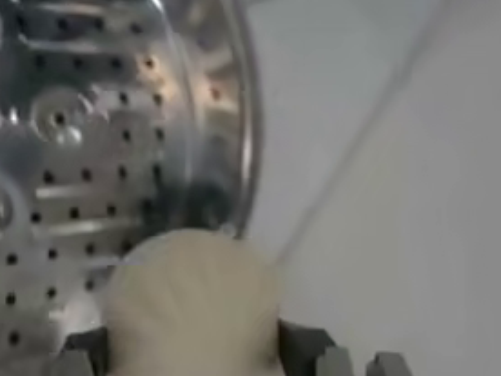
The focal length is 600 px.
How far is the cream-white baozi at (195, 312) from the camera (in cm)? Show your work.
True size ≈ 6.6 cm
Edges: (102, 312), (278, 312)
Size in the image = 278 − 102 = 176 px
Distance = focal length × true size / size in the image = 600 × 6.6 / 176 = 22.5 cm
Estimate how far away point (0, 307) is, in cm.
34.0
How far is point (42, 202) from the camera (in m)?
0.348
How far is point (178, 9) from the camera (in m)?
0.362
